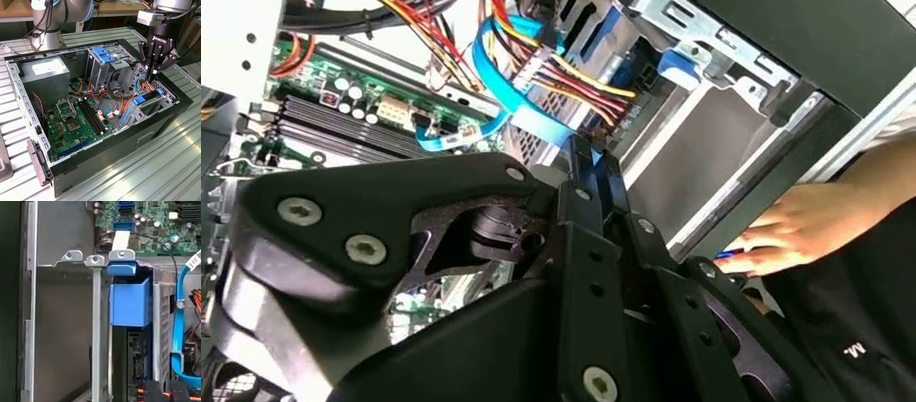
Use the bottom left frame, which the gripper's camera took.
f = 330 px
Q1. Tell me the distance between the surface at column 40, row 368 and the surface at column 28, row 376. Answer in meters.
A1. 0.042 meters.

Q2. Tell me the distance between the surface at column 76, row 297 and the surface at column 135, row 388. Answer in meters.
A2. 0.144 meters.

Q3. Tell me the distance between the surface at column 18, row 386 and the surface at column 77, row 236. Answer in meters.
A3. 0.163 meters.

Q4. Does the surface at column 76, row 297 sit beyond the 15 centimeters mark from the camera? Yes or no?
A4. Yes.

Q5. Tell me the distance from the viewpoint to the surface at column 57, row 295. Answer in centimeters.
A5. 29.1 centimeters.

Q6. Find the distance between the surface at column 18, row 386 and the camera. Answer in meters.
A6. 0.219 meters.

